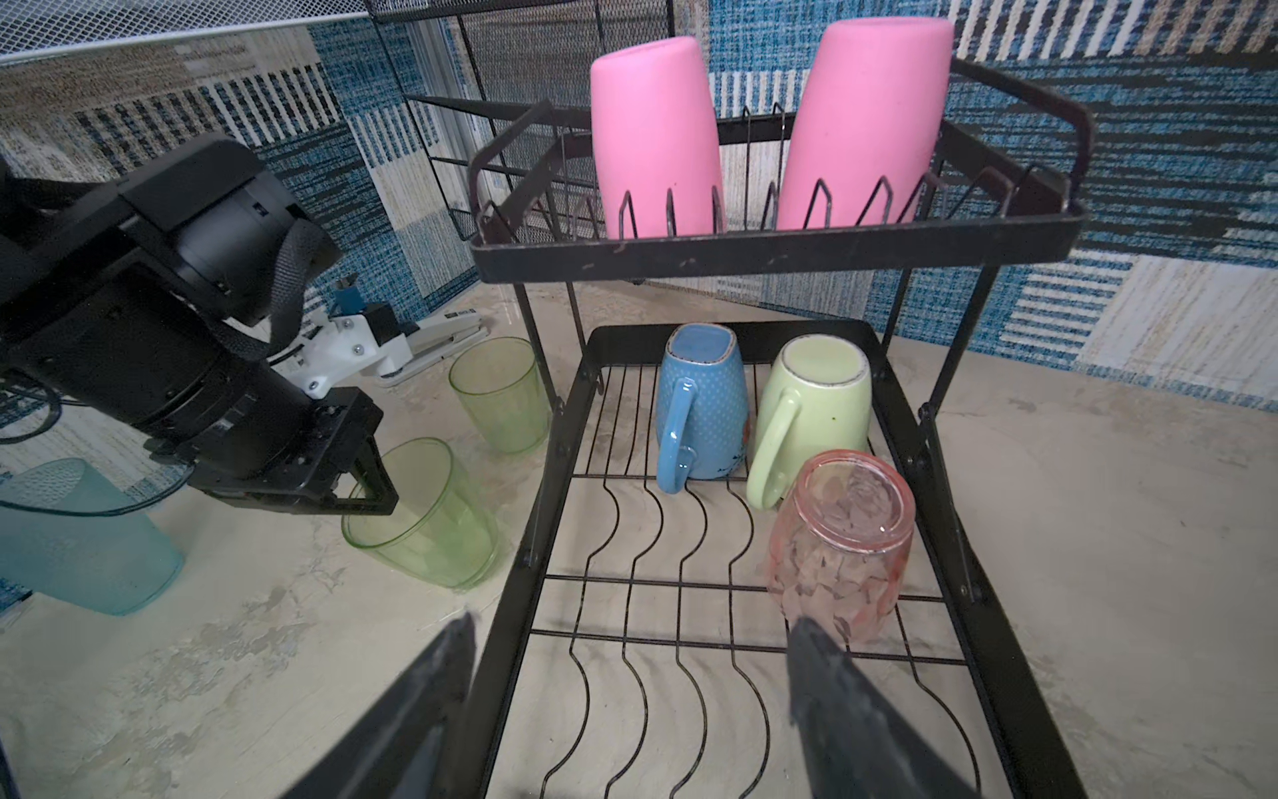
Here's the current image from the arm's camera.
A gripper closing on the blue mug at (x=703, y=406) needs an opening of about 8cm.
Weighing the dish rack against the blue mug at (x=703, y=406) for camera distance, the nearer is the blue mug.
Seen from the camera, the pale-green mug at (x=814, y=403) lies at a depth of 31cm.
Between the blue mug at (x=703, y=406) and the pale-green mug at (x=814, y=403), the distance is 8cm.
